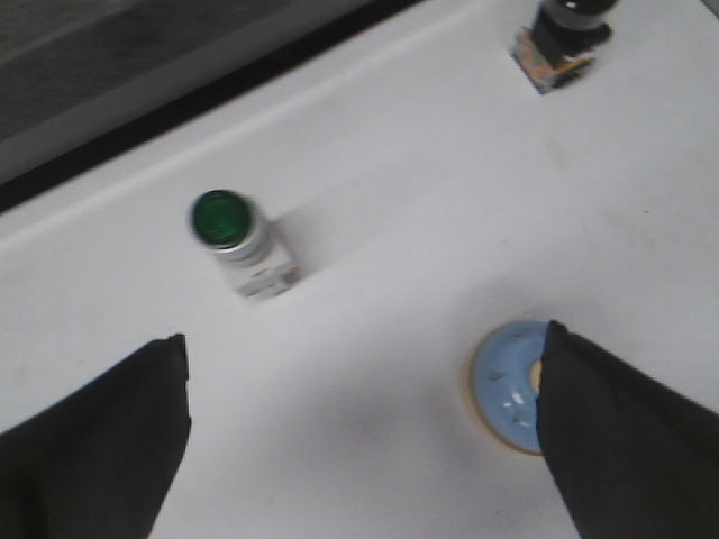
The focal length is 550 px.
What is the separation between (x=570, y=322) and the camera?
27.6cm

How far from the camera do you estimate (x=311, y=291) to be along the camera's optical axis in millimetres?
285

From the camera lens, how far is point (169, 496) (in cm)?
26.0

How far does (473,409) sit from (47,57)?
0.24 m

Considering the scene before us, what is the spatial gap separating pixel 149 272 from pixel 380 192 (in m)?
0.13

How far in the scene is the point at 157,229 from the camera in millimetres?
299

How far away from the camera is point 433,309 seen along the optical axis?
281mm

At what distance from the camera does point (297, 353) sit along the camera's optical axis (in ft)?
0.91

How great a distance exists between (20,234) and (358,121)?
194 millimetres

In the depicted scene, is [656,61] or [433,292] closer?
[433,292]

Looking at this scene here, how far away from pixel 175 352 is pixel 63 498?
0.04 metres

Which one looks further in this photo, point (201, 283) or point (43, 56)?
point (201, 283)

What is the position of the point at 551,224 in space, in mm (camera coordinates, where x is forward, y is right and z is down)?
(292, 101, -11)

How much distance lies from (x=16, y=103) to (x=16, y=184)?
85mm

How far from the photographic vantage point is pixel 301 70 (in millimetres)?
326

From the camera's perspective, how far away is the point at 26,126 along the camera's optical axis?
250mm

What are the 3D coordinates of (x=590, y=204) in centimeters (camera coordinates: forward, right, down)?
(29.5, 12.2, -2.1)

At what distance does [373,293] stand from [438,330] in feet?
0.12

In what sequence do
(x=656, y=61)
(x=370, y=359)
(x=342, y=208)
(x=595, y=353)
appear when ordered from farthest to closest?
1. (x=656, y=61)
2. (x=342, y=208)
3. (x=370, y=359)
4. (x=595, y=353)

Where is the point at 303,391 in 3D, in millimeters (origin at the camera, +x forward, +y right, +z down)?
(272, -28, 72)

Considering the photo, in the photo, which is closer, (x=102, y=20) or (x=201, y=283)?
(x=102, y=20)

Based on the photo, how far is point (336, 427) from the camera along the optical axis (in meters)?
0.27

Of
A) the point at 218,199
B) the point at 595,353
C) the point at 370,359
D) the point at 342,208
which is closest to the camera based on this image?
the point at 595,353
